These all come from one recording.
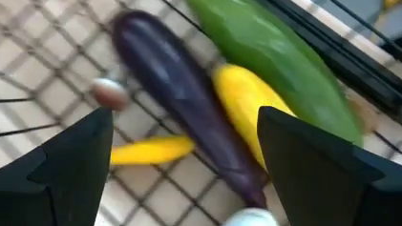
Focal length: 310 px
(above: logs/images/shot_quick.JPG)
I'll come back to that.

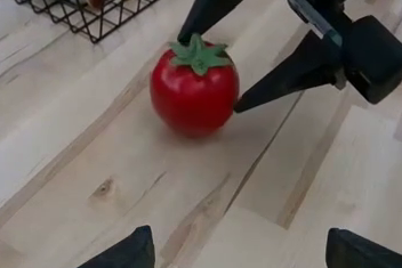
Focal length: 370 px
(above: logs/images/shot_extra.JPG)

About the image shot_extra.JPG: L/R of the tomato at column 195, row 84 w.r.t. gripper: left
